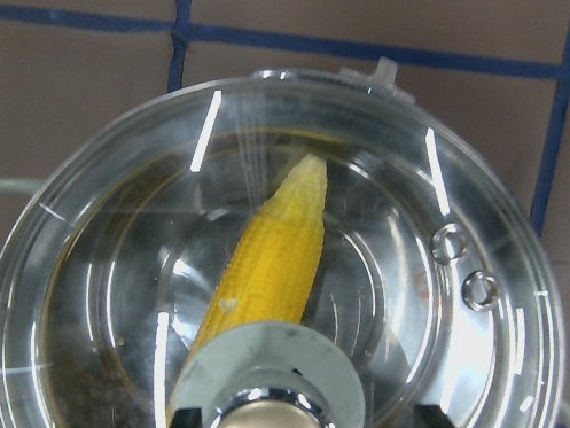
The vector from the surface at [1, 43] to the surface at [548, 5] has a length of 33.4 centimetres.
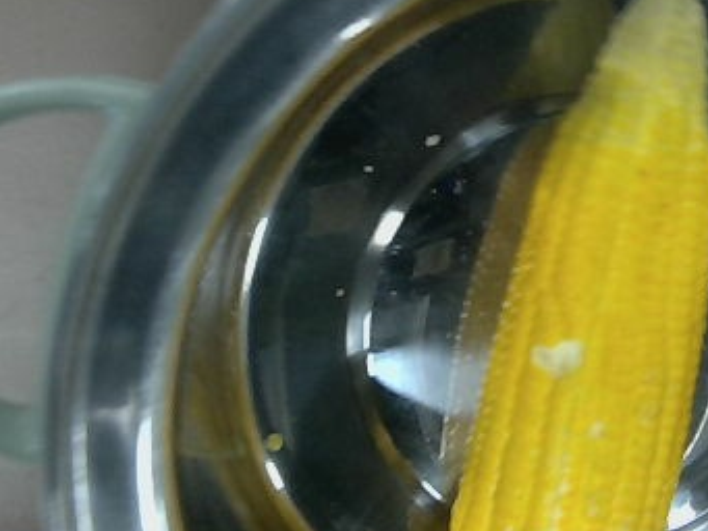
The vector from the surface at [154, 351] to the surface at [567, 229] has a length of 9.7 centimetres.
